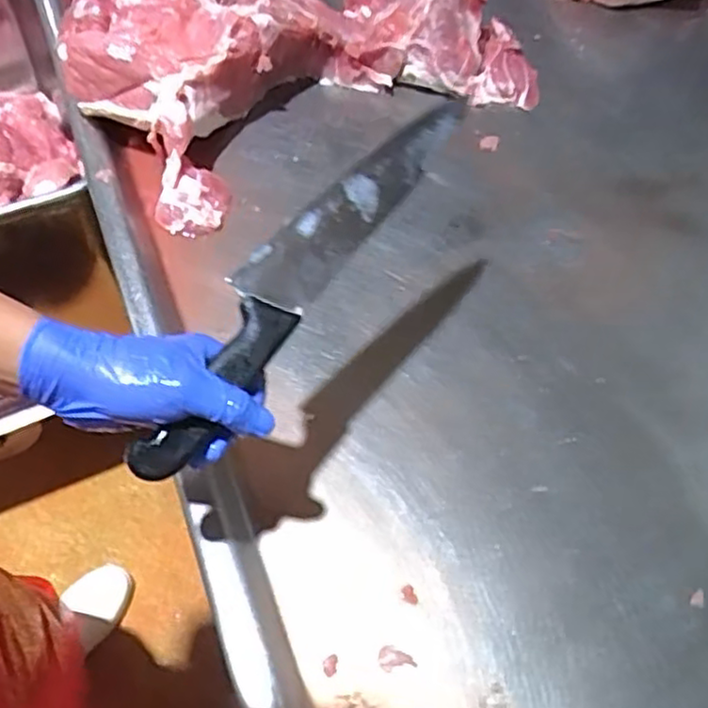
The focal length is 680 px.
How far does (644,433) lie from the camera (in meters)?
0.610

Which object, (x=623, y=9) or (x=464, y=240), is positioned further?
(x=623, y=9)

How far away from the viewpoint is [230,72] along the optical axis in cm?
72.2

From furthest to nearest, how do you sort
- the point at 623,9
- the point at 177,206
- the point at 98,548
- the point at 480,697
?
1. the point at 98,548
2. the point at 623,9
3. the point at 177,206
4. the point at 480,697

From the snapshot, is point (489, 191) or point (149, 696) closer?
point (489, 191)

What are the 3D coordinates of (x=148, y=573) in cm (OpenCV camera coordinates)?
(-38.2, 40.8, 126.7)

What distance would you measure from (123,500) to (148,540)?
97mm

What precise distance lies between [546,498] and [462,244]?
0.912 feet

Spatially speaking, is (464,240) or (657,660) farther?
(464,240)

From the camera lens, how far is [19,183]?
109.7 centimetres

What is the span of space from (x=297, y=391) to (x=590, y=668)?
0.313 metres

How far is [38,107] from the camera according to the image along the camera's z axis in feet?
4.217

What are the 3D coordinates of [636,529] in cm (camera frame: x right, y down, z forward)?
(23.1, 14.4, 55.8)

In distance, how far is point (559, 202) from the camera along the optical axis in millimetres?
748

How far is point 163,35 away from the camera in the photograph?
0.705 metres

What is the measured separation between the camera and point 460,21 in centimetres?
79.8

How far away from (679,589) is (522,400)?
194 mm

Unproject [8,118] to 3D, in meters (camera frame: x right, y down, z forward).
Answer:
(-0.594, -0.406, 1.173)

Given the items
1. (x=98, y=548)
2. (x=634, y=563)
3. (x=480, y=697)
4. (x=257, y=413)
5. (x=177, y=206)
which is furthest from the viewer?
(x=98, y=548)

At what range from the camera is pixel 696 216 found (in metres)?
0.749

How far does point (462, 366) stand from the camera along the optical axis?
629 millimetres

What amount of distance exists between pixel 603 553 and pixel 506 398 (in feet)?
0.496
